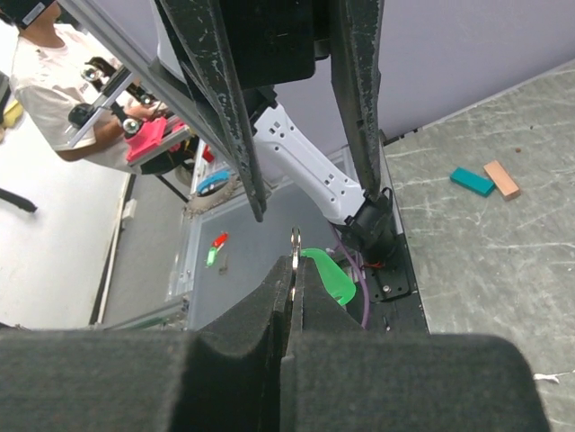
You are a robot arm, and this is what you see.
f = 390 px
Question: What's the range from the camera to the spot at (x=546, y=142)?
A. 2.062 meters
B. 1.132 meters
C. 3.756 meters
D. 0.621 meters
Answer: D

Question: Estimate the camera's range to the spot at (x=531, y=140).
A. 1.241 meters
B. 0.638 meters
Answer: B

Question: Say which is more distant from the camera: the spot at (x=17, y=109) or the spot at (x=281, y=141).
A. the spot at (x=281, y=141)
B. the spot at (x=17, y=109)
Answer: B

Question: farther from camera: the spot at (x=155, y=103) or the spot at (x=112, y=252)?
A. the spot at (x=155, y=103)
B. the spot at (x=112, y=252)
Answer: B

